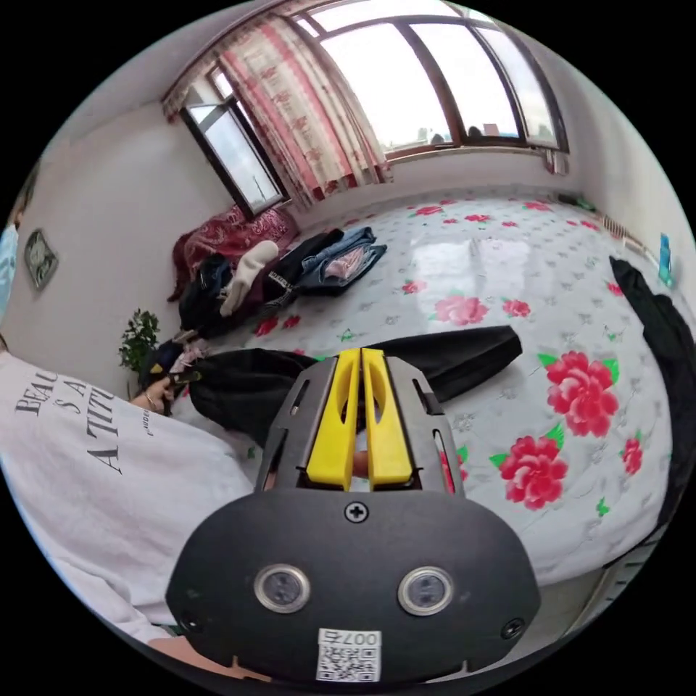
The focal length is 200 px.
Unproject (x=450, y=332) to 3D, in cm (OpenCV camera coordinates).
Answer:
(23.3, -5.0, 42.3)

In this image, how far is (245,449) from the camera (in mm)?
480

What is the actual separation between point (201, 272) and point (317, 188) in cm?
135.0

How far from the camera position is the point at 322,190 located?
1.471 m

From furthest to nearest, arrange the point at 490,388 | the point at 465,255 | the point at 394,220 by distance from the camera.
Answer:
the point at 394,220 > the point at 465,255 > the point at 490,388

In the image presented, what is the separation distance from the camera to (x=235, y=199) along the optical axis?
1350 mm

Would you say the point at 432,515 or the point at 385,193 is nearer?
the point at 432,515

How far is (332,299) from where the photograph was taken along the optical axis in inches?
30.99

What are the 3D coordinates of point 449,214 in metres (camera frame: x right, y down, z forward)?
(0.621, -0.840, 0.970)

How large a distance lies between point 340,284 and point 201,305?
2.387 ft

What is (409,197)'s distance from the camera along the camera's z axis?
4.435 feet

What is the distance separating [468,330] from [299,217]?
206.4 cm

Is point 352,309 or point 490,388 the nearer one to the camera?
point 490,388

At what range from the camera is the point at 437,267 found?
0.666 m

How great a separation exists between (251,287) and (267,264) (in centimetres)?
14.7

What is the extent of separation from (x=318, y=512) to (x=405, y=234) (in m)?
1.186

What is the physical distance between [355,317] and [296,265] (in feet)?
0.956

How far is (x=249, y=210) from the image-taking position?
1.468m

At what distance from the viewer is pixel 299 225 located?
6.065ft

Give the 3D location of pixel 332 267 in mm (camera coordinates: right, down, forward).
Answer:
(-50, -302, 667)

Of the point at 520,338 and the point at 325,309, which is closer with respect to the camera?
the point at 520,338

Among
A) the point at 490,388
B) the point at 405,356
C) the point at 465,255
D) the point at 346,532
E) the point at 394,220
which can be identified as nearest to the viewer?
the point at 346,532

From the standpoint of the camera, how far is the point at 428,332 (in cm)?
50.5
